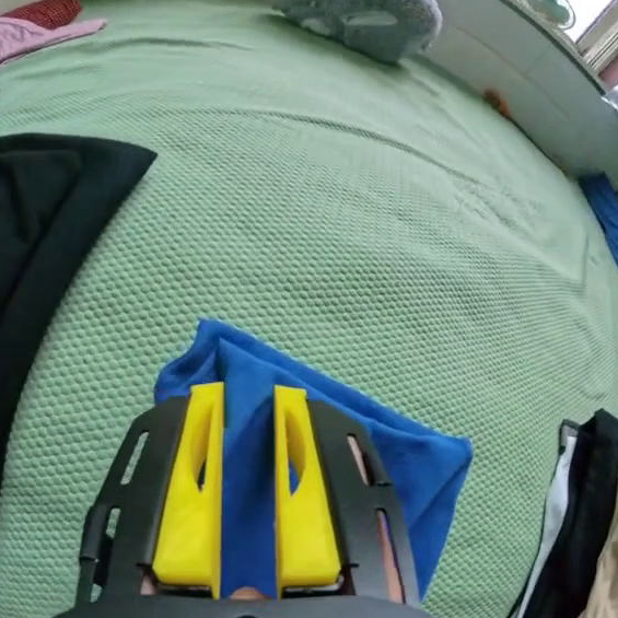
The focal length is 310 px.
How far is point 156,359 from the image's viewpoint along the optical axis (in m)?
0.20

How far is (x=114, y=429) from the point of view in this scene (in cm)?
16.9

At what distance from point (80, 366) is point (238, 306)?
13.1cm

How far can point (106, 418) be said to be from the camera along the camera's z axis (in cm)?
17.1

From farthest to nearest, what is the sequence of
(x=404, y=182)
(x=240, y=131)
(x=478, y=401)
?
(x=404, y=182), (x=240, y=131), (x=478, y=401)

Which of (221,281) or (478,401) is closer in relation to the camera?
(221,281)

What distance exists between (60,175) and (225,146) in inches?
7.09

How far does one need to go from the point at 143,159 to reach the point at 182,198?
56mm

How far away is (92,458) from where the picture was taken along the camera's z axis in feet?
0.51

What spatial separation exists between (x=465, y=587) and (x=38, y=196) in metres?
0.52

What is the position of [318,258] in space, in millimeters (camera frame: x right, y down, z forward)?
(10, -47, 289)

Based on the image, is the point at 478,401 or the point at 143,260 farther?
the point at 478,401

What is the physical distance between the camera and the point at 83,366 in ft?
0.59

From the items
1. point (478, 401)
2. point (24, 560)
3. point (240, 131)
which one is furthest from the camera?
point (240, 131)

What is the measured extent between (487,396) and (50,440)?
404mm

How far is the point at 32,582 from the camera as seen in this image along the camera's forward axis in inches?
3.78

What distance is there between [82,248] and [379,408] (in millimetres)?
271

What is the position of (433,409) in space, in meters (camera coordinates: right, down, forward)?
(0.118, 0.086, 0.263)

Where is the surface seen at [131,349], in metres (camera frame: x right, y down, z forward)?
(-0.129, 0.024, 0.199)

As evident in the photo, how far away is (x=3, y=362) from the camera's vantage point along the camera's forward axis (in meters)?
0.14

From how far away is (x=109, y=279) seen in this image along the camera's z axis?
0.21 m

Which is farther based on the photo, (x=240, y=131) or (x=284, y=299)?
(x=240, y=131)

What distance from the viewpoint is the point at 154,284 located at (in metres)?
0.23
